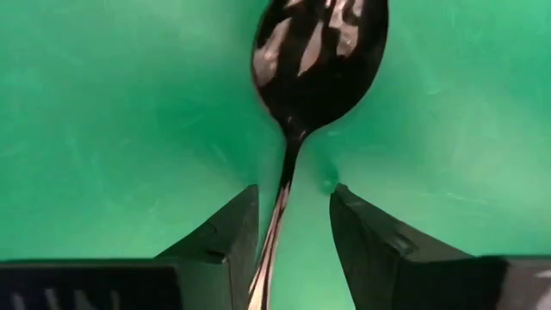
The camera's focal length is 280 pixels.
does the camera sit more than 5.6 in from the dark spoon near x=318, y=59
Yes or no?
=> no
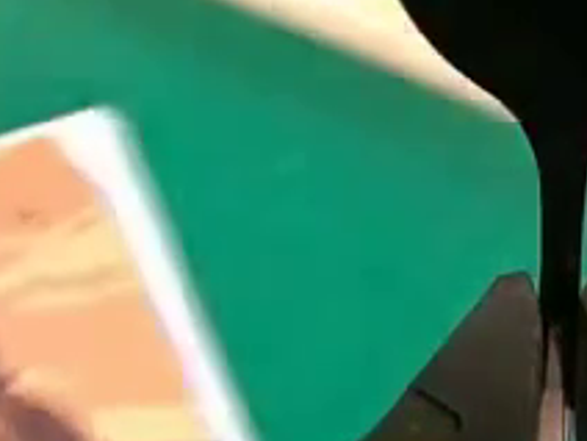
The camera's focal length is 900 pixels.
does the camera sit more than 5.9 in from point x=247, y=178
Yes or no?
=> yes
